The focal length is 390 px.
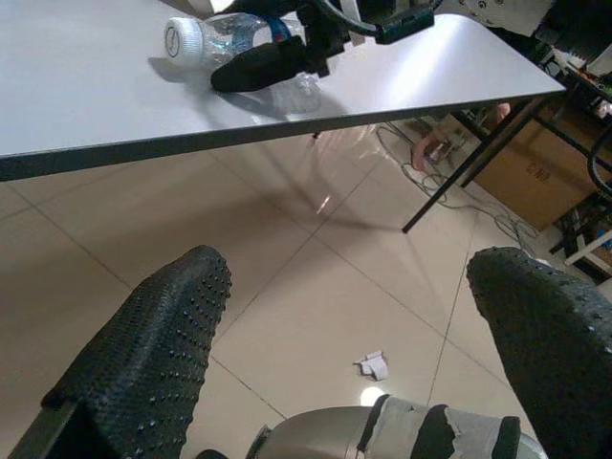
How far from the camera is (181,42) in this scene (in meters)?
0.249

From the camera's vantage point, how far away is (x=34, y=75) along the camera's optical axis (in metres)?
0.203

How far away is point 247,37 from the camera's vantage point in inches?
10.53

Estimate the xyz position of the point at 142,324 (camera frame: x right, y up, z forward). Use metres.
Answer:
(-0.029, -0.016, 0.066)

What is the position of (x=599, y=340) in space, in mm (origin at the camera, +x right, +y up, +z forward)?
(46, -17, 61)

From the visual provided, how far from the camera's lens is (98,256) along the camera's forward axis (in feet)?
2.874

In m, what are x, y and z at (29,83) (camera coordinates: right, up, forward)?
(-0.145, 0.076, 0.198)

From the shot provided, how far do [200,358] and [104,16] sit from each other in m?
0.277

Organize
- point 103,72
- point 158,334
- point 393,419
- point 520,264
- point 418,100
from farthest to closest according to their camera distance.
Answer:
point 418,100 → point 393,419 → point 103,72 → point 520,264 → point 158,334

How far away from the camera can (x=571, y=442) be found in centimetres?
6.4

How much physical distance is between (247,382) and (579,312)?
880 millimetres

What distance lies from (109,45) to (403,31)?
183mm

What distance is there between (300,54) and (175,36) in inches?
3.25

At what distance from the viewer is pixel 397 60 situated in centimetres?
49.7

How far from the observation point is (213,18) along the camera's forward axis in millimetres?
265

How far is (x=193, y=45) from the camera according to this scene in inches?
9.91

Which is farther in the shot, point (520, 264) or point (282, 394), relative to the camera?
point (282, 394)

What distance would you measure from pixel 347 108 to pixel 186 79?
0.146 m

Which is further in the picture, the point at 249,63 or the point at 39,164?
the point at 249,63

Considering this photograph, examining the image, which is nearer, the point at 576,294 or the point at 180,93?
the point at 576,294

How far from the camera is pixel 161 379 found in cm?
6.4

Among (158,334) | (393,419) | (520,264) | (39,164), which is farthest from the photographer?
(393,419)

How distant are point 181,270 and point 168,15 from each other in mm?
295
